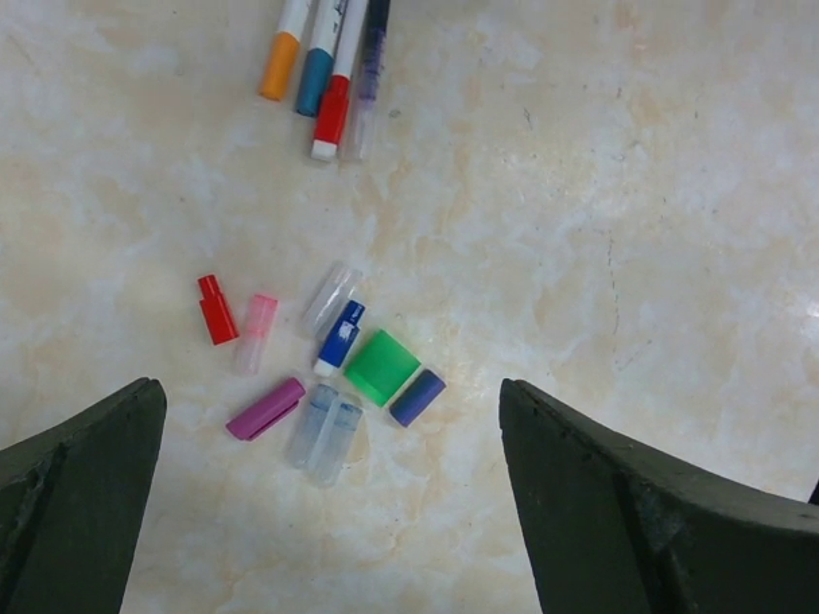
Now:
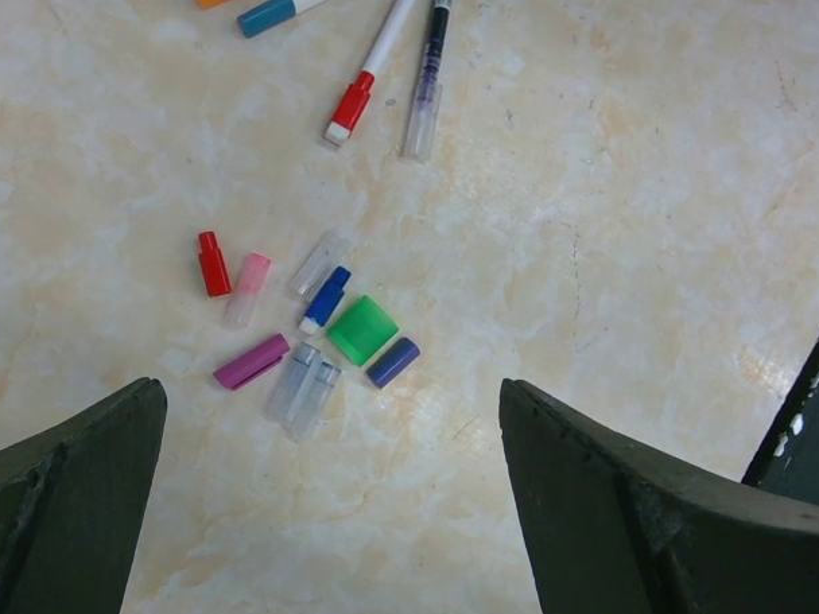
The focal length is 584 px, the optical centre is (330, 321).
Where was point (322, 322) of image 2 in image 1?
[338, 362]
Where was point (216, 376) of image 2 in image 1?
[230, 427]
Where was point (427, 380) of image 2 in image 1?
[456, 413]
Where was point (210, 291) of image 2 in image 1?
[215, 338]
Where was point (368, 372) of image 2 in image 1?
[391, 410]
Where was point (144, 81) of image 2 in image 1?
[126, 117]
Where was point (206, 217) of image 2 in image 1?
[205, 259]
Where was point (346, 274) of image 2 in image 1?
[359, 307]
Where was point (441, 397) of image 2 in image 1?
[472, 430]
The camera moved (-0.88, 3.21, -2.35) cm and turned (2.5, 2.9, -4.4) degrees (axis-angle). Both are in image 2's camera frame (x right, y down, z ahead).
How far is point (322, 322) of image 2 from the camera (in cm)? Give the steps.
In image 1: (338, 362)
Lens distortion: small
Corrected for the turn = (338, 362) rotated by (-2.5, -2.9, 4.4) degrees = (304, 387)
Parallax in y = 387 − 322 = 65 px
Pixels from centre = 387 − 321 = 66 px
Depth = (focal length × move down − pixels from centre × move ahead) / parallax = (584 × 3.21 − 66 × (-2.35)) / 65 = (1874.64 − (-155.1)) / 65 = 2029.74 / 65 = 31.2 cm
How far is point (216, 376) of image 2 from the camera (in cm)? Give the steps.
In image 1: (230, 427)
Lens distortion: small
Corrected for the turn = (230, 427) rotated by (-2.5, -2.9, 4.4) degrees = (189, 445)
Parallax in y = 445 − 376 = 69 px
Pixels from centre = 445 − 321 = 124 px
Depth = (focal length × move down − pixels from centre × move ahead) / parallax = (584 × 3.21 − 124 × (-2.35)) / 69 = (1874.64 − (-291.4)) / 69 = 2166.04 / 69 = 31.4 cm
